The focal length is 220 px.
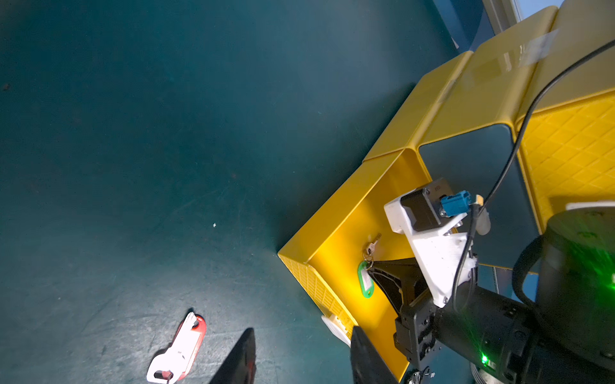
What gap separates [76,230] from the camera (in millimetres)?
145

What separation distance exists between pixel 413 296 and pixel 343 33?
289 millimetres

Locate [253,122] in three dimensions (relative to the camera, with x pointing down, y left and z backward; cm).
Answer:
(-7.3, 4.9, -20.7)

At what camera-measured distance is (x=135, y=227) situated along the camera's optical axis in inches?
6.34

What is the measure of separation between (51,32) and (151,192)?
11.0cm

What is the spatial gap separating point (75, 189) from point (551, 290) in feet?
0.963

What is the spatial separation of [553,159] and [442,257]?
99mm

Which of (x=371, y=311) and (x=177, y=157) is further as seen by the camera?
(x=371, y=311)

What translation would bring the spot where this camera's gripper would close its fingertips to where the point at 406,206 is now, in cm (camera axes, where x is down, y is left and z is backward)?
(-4.8, -7.8, -6.8)

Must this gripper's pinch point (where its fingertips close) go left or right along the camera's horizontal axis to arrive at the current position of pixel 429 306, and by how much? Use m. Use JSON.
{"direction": "right", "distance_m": 0.101}

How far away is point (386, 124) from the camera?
30.7 centimetres

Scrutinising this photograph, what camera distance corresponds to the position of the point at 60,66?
0.142 metres

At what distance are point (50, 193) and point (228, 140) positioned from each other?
0.121 meters

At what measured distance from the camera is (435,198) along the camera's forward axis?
0.157m

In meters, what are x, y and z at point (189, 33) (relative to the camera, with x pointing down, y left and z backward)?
(-0.134, 0.096, -0.180)

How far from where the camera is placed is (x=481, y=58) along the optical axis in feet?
0.804

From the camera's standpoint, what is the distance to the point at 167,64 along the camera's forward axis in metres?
0.172

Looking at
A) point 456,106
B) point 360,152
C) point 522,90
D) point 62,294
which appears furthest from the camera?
point 360,152

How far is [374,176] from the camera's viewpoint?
0.217 meters

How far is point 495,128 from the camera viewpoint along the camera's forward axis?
0.162 meters

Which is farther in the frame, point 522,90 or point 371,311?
point 371,311

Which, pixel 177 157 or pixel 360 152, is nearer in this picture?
pixel 177 157

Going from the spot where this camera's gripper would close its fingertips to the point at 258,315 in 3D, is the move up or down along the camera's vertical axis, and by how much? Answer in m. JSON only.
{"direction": "down", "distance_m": 0.052}

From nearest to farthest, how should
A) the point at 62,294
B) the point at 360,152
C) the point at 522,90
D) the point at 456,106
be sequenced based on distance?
the point at 62,294 → the point at 522,90 → the point at 456,106 → the point at 360,152

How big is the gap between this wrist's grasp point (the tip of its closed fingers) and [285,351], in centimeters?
16.2

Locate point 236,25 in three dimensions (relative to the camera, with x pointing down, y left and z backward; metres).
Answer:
(-0.154, 0.063, -0.199)

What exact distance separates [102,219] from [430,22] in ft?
1.676
